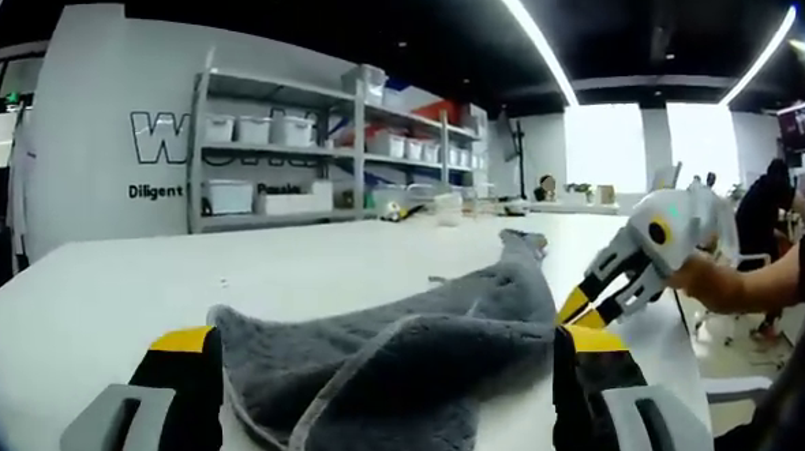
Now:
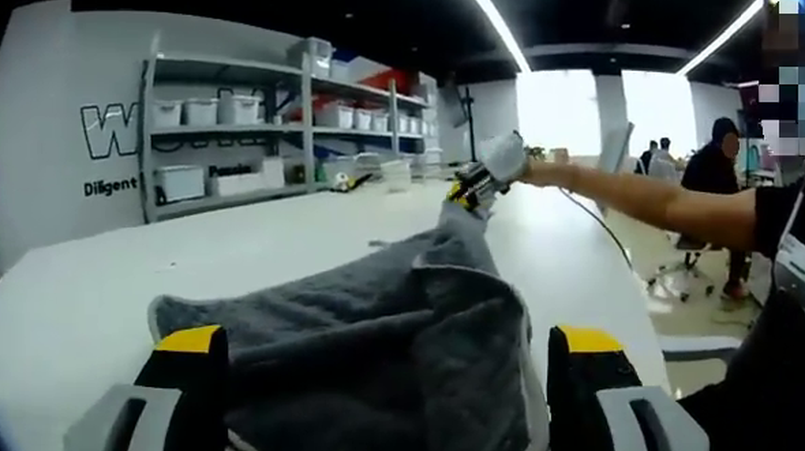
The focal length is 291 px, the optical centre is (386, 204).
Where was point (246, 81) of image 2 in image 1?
[299, 103]
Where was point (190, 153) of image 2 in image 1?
[239, 169]
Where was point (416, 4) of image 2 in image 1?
[468, 35]
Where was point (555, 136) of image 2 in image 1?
[602, 174]
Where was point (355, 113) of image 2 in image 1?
[406, 143]
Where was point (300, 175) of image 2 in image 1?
[349, 200]
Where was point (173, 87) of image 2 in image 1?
[226, 103]
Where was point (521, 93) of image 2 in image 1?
[569, 127]
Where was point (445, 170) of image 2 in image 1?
[495, 205]
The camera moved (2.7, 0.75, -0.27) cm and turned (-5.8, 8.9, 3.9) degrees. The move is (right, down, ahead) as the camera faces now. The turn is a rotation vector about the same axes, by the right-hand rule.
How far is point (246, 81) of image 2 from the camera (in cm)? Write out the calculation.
Match in image 1: (299, 103)
Lens distortion: too large to triangulate
Depth by eye ≈ 254.8 cm
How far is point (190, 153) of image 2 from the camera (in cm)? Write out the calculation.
Match in image 1: (239, 169)
Lens distortion: too large to triangulate
Depth by eye ≈ 223.6 cm
